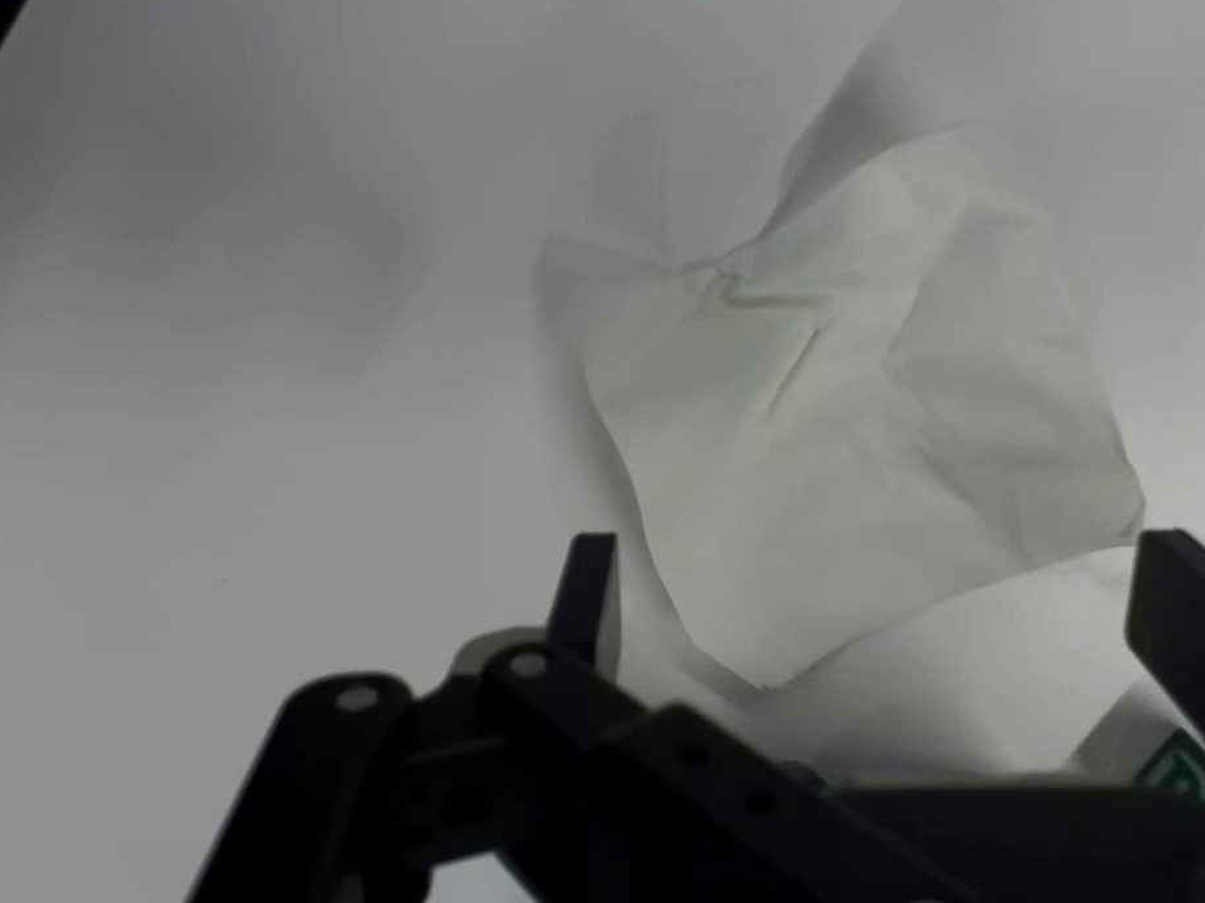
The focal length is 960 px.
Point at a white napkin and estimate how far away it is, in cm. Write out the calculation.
Location: (846, 388)
Edge pixels: (637, 498), (1070, 321)
Apparent span = √((1070 - 637)² + (498 - 321)²) = 468 px
Actual span ≈ 11.0 cm
Distance from the camera = focal length · actual span / apparent span = 960 · 11.0 / 468 = 22.6 cm
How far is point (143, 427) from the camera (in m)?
0.24
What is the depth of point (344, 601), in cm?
25.6
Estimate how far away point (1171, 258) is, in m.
0.24
